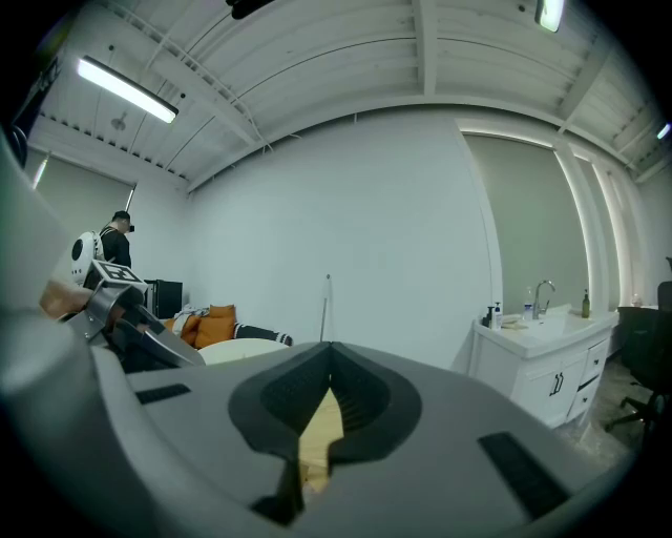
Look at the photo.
- Which is further off, pixel 345,281 or pixel 295,171?
= pixel 295,171
- Which of pixel 303,191 or pixel 479,274 is the shorter distance from the camera?
= pixel 479,274
- If I'm looking through this camera, how far away is pixel 295,334 (inches)? Number only.
= 46.7
- What's the length of the vector from pixel 295,334 to pixel 452,164 (inches)? Number only.
= 71.1
- Find the distance between pixel 313,326 and the camera. (Unit: inches) Number only.
= 45.1
- I want to know how far pixel 452,164 is from the camera. (Unit: inches) Number only.
= 36.4
- how far between pixel 313,326 and pixel 345,281
(Unit: inches) Number only.
= 16.6
